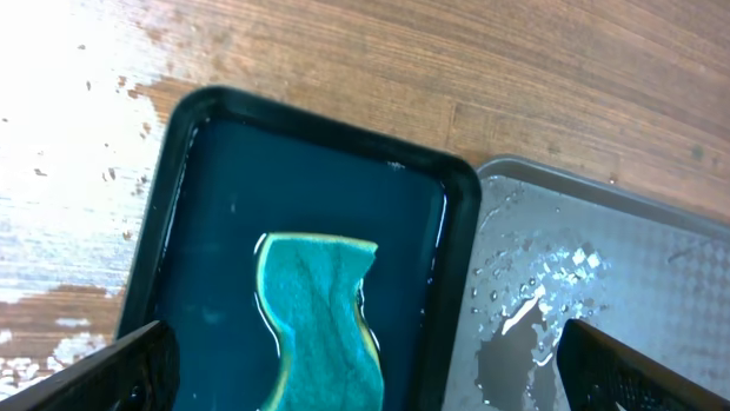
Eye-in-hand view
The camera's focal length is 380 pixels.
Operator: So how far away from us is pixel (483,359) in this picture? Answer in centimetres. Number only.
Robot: 28.6
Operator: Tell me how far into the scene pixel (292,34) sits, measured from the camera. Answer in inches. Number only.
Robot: 9.9
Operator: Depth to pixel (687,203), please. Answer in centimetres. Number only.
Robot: 35.7
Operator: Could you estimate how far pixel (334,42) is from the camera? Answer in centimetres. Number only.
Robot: 26.1
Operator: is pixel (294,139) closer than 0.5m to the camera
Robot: Yes.
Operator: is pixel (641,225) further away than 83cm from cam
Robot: No.
